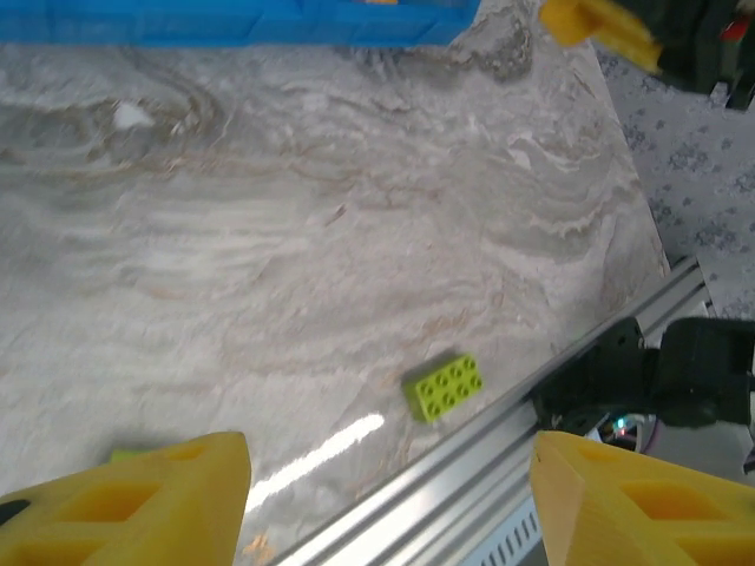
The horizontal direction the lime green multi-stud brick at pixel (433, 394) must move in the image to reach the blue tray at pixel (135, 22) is left.
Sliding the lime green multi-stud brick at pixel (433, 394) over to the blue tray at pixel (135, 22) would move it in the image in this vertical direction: up.
